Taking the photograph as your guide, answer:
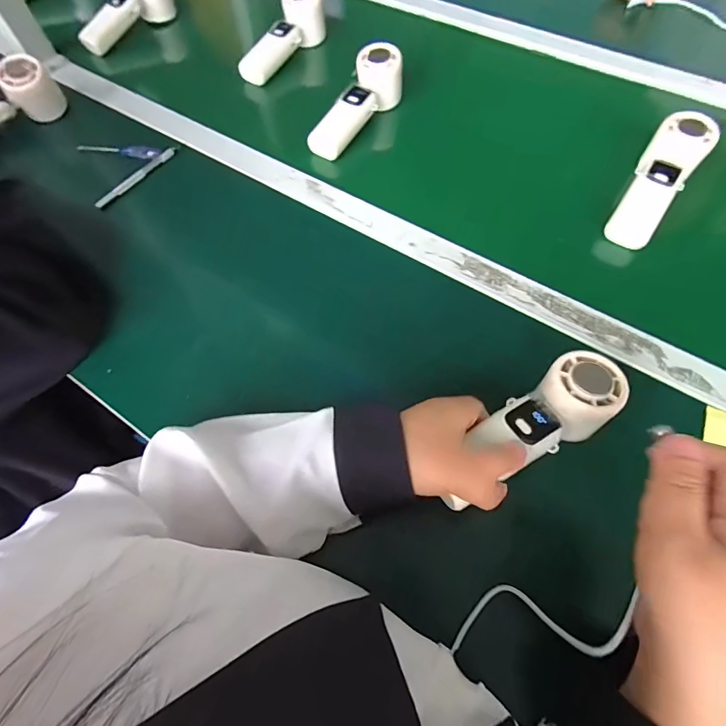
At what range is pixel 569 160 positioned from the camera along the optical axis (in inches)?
29.56

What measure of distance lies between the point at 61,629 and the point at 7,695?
0.024 metres

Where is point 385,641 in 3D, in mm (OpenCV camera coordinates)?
(12, 149, 219)

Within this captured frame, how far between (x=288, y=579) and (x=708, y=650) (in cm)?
20.2

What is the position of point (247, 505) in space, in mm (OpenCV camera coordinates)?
(-74, 91, 263)

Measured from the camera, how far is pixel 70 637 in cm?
15.6

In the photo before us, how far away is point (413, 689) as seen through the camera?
7.87 inches

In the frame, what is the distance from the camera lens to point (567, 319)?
0.400 m

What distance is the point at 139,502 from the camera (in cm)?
26.6

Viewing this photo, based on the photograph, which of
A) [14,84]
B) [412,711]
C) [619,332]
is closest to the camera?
[412,711]

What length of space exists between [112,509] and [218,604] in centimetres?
9.8

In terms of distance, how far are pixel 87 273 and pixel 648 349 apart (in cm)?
55.0

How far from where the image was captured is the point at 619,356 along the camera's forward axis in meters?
0.378

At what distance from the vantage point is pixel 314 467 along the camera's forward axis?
0.268 meters

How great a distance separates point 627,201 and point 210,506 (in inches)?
19.62

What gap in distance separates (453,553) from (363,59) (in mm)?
595

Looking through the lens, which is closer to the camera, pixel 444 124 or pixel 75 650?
pixel 75 650

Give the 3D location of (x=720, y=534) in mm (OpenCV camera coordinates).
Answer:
(167, 80, 192)

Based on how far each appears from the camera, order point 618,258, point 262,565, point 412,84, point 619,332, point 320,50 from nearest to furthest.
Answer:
point 262,565 → point 619,332 → point 618,258 → point 320,50 → point 412,84

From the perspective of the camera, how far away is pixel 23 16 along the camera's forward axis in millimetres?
596

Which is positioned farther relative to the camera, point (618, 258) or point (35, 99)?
point (35, 99)

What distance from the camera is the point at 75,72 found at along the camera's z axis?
585mm

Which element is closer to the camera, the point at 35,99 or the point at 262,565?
the point at 262,565
